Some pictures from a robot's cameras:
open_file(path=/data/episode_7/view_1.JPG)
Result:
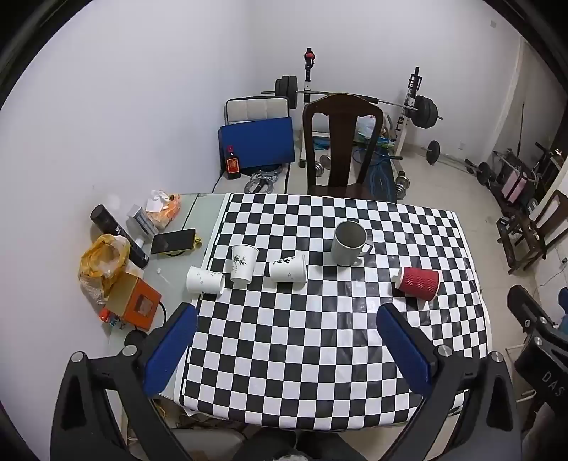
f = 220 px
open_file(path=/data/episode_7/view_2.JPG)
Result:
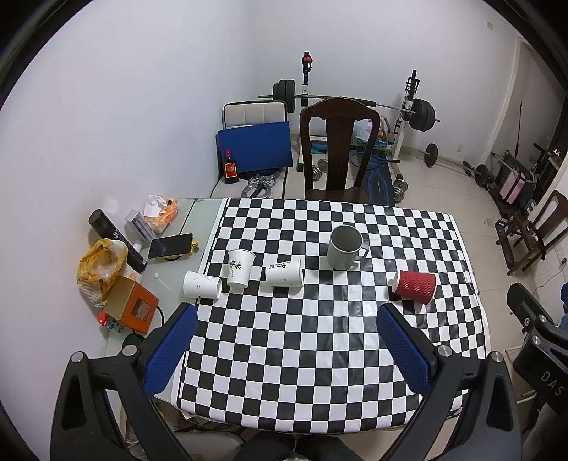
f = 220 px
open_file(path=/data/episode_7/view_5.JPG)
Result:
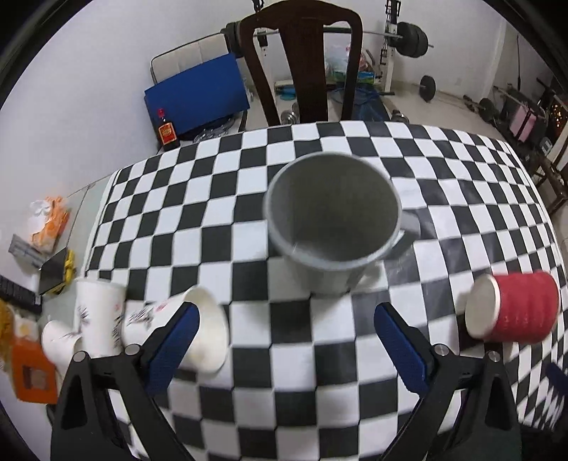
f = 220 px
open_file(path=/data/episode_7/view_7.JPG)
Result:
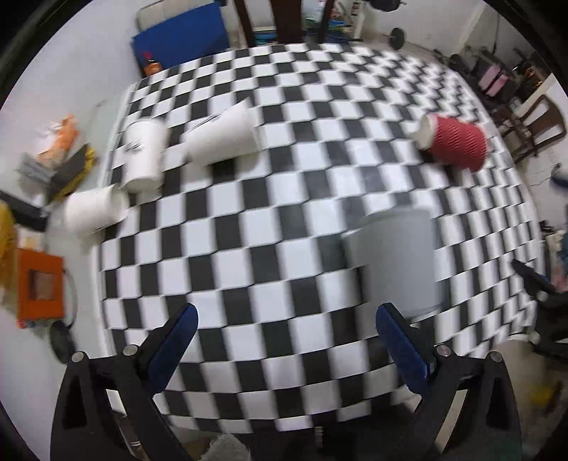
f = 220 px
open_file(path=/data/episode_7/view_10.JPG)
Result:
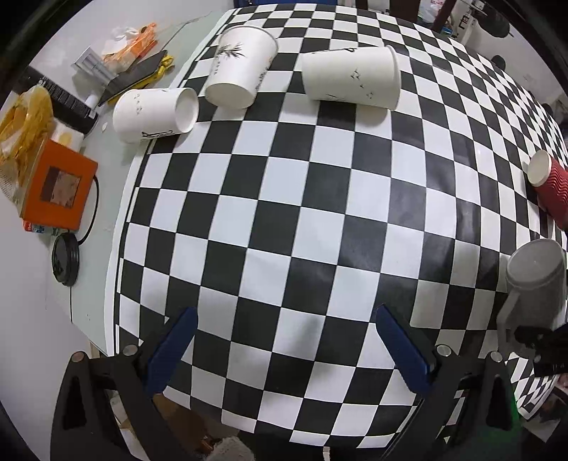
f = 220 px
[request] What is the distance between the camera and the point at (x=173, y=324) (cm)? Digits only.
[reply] 8.4
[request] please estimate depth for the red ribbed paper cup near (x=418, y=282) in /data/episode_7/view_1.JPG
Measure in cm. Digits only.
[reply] 47.6
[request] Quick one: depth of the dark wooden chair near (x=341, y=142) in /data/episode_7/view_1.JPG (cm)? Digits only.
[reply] 104.5
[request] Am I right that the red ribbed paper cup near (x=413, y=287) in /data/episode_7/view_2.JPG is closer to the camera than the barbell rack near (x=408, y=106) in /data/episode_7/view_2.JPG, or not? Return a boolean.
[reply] true
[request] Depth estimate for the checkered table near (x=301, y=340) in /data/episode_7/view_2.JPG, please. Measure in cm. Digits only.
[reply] 48.6
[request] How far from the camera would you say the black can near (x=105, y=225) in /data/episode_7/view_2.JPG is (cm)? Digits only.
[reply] 43.0
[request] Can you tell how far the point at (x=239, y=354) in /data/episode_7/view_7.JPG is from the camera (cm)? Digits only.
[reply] 21.6
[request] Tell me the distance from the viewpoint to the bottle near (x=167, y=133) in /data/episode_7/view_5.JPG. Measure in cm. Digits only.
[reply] 78.5
